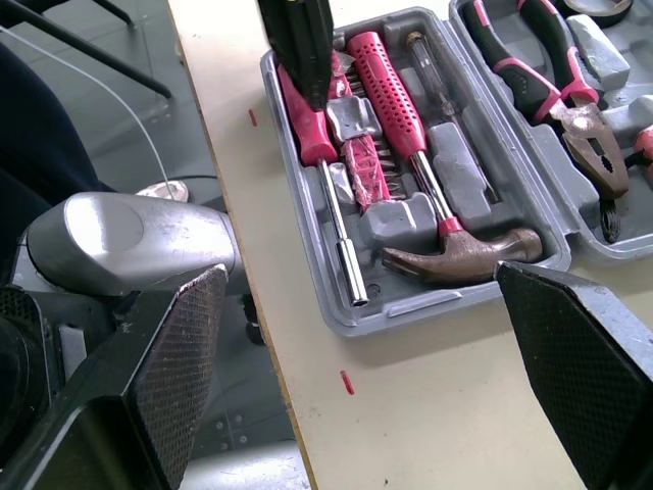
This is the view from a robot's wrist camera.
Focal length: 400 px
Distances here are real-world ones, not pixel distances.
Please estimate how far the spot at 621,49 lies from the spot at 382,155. It comes to 16.6 cm.
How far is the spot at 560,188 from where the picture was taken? 19.8 cm from the camera.
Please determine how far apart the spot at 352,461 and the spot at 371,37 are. Estimated: 24.6 cm.
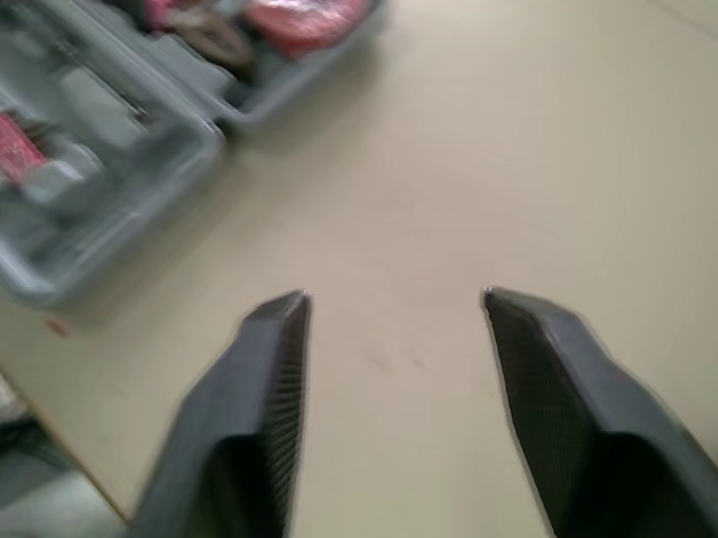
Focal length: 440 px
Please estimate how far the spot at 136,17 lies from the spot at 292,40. It comes to 9.4 cm.
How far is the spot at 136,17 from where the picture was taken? 24.6 cm from the camera.
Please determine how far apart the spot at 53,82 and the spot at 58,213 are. Estimated: 8.8 cm.
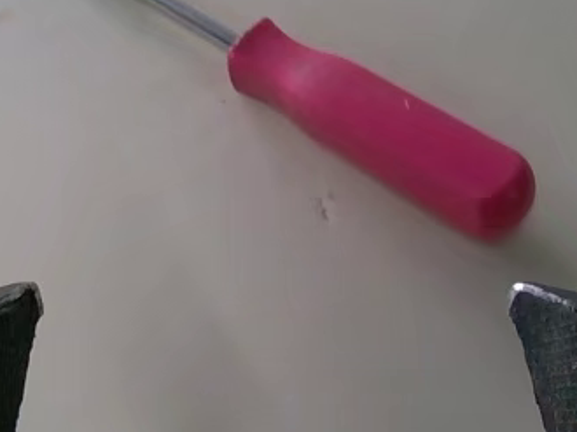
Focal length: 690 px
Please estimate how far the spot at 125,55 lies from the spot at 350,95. It comes to 7.1 cm.
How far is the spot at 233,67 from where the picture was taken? 19.0 cm from the camera.
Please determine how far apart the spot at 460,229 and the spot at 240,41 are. Estimated: 7.6 cm.
